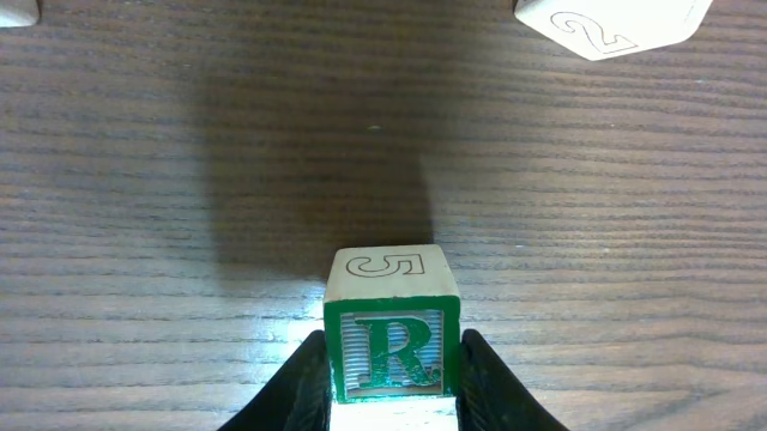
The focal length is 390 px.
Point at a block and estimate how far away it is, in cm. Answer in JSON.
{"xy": [392, 301], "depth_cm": 8.5}
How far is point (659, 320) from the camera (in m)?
0.14
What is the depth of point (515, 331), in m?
0.13
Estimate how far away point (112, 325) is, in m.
0.11
